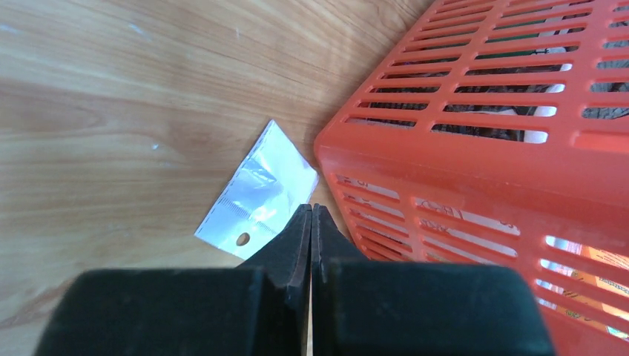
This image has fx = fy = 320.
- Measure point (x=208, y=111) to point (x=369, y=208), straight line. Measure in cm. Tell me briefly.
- 9.9 cm or so.
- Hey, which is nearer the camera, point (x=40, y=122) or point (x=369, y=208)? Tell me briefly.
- The nearer one is point (x=40, y=122).
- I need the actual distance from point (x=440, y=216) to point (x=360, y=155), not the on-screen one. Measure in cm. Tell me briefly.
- My estimate is 4.6 cm.
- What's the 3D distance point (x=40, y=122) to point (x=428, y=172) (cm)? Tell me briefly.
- 13.4 cm
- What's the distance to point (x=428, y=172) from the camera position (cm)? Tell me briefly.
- It's about 13.0 cm away.
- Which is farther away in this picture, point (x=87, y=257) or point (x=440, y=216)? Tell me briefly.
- Probably point (x=440, y=216).
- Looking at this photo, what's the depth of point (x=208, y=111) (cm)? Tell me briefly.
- Somewhere near 13.4 cm.
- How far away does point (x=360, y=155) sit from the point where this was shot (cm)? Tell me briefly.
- Close to 15.4 cm.
